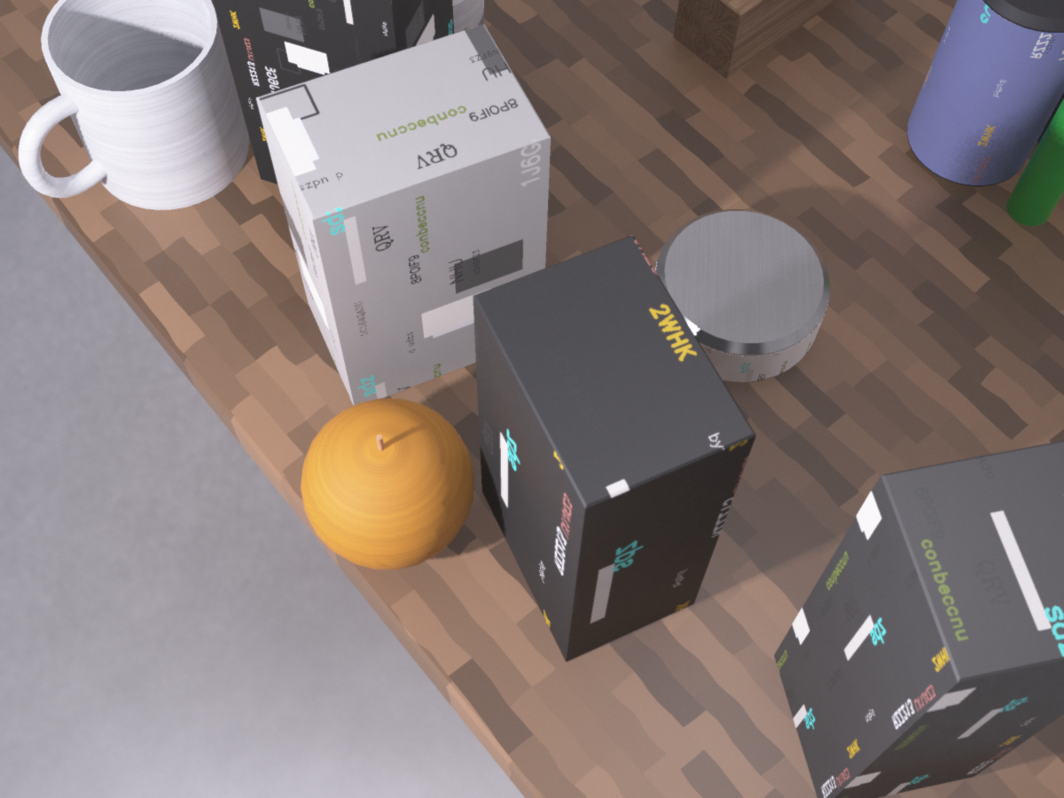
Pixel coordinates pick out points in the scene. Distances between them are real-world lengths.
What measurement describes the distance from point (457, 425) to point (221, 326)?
0.132m

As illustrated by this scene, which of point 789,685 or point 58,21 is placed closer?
point 789,685

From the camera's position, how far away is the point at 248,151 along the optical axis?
69.9cm

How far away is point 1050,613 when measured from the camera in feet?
1.253

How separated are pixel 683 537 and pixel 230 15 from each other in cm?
31.1

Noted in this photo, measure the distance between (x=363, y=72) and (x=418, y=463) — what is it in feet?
0.530

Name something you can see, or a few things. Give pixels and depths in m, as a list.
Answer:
- can [747, 291]: 0.619 m
- box [410, 202]: 0.507 m

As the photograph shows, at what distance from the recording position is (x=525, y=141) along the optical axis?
50.9 cm

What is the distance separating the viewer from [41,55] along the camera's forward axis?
73.0 cm

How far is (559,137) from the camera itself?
70.7cm

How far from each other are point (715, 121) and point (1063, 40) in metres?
0.187

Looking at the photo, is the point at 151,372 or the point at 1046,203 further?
the point at 151,372

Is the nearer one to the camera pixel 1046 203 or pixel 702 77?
pixel 1046 203

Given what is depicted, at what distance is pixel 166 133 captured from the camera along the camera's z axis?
631 millimetres

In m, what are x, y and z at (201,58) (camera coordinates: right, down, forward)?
(-0.158, -0.163, 0.615)

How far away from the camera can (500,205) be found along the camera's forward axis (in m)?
0.535

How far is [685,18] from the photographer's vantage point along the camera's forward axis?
28.43 inches

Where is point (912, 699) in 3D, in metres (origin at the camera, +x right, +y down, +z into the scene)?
(0.121, 0.096, 0.410)
